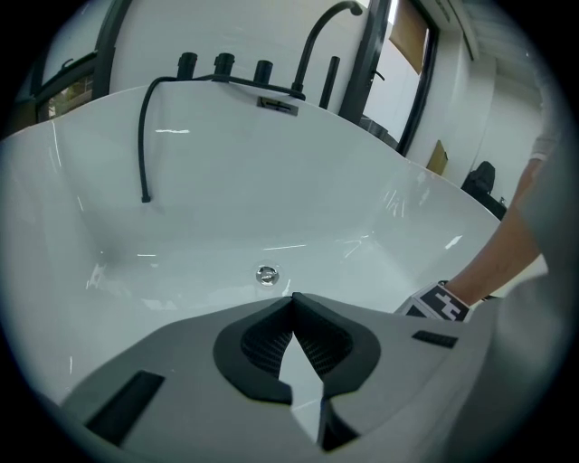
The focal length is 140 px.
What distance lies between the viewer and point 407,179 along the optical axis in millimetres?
497

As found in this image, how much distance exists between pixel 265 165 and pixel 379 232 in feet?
1.913

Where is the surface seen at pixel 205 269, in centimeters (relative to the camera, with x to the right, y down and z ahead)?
(-22.3, 10.3, 32.2)

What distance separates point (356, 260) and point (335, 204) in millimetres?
238

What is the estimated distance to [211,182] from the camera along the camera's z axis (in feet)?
0.931

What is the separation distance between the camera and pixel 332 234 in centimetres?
52.6

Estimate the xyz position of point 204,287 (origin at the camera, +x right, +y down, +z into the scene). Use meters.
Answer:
(-0.210, 0.140, 0.292)

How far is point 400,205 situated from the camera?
521 millimetres

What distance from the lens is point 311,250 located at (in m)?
0.476

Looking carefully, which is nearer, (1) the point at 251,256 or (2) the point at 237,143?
(2) the point at 237,143

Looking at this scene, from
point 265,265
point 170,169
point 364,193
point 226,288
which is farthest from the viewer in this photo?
point 364,193

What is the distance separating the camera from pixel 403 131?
0.942m

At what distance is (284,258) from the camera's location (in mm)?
425

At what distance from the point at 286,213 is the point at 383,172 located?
44.0cm

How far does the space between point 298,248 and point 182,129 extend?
45.6 cm

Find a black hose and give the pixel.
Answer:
(141,136)

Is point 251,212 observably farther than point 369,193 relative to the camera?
No

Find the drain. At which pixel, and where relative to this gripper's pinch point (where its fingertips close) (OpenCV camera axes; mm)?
[265,275], offset (-77, 73, 260)

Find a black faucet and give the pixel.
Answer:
(310, 43)

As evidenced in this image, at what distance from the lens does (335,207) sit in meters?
0.464
